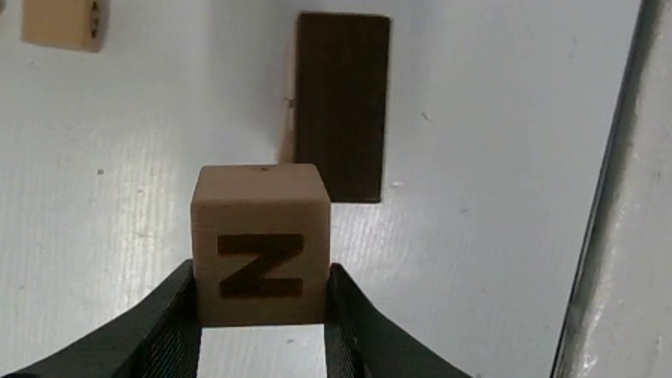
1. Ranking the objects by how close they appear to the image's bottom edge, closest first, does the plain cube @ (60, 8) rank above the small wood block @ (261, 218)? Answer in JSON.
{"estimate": "no"}
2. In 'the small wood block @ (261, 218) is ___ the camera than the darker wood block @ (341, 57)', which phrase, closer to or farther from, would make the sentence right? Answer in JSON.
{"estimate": "closer to"}
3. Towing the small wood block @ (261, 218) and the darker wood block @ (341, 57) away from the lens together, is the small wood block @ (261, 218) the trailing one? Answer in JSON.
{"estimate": "yes"}
